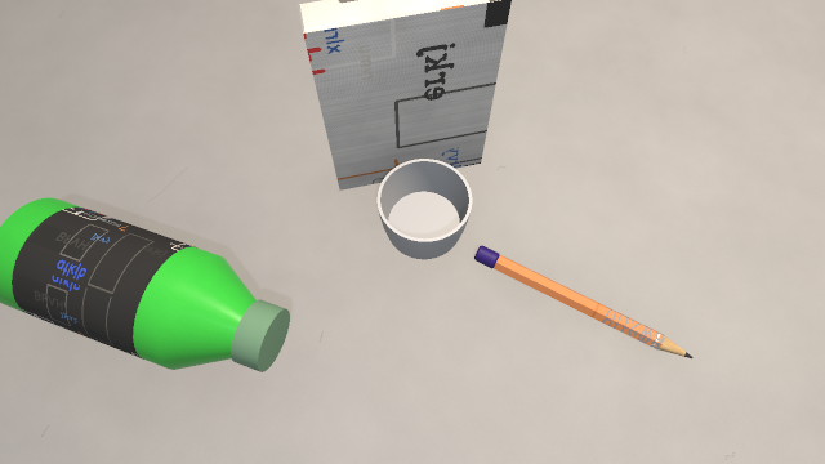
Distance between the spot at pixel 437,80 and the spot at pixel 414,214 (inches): 3.3
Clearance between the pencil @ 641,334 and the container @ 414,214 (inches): 0.4
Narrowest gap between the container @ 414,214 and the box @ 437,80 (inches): 0.3
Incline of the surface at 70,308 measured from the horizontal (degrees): 49
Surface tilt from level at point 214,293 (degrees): 35
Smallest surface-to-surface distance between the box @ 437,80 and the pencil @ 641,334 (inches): 2.1
